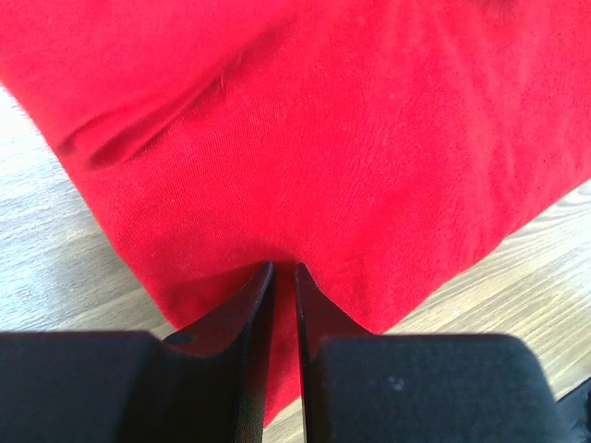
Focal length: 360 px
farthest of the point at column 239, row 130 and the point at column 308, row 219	The point at column 308, row 219
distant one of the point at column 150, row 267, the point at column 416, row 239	The point at column 416, row 239
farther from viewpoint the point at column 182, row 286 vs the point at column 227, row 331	The point at column 182, row 286
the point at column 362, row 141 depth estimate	0.150 metres
